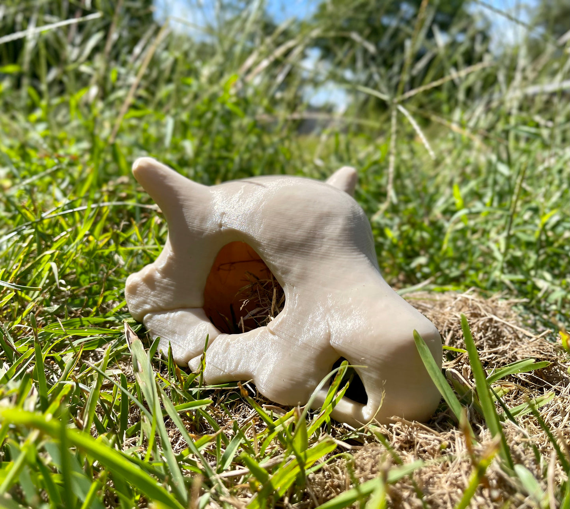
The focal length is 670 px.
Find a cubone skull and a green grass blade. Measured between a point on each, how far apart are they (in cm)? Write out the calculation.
Cubone skull: pixel (309, 285), depth ~ 21.4 cm
Green grass blade: pixel (438, 376), depth ~ 19.4 cm
Difference in the image plane ~ 4.4 cm
Depth difference = 21.4 - 19.4 = 2.0 cm
Total distance = sqrt(difference in the image plane**2 + depth difference**2) = sqrt(4.4**2 + 2.0**2) = 4.8 cm
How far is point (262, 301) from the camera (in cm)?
23.9
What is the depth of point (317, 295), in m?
0.212
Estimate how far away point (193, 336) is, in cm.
23.1
